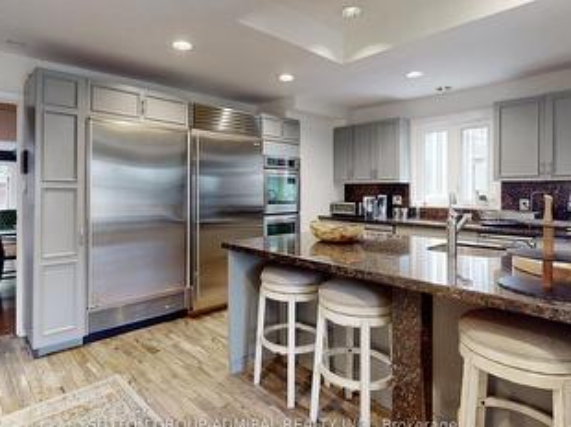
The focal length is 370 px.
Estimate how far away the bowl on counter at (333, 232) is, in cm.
236.9
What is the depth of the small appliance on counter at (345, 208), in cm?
496.1
